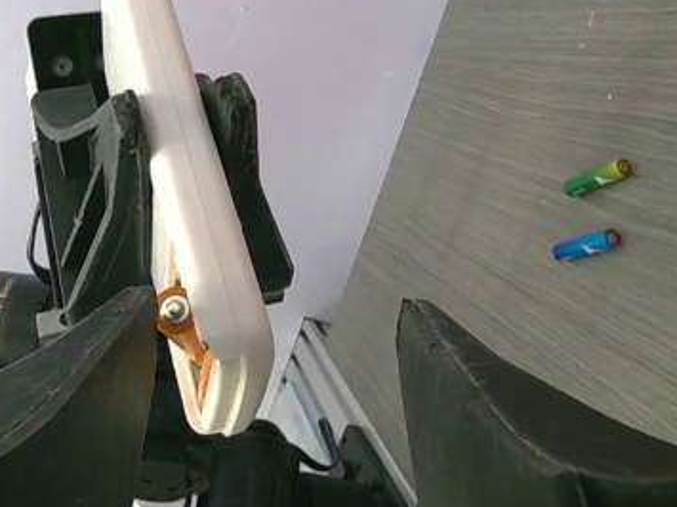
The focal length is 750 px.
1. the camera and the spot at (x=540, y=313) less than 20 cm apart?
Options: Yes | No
No
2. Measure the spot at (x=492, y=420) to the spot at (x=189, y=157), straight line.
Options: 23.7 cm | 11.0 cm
11.0 cm
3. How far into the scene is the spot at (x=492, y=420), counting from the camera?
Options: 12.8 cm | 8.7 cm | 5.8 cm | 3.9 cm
8.7 cm
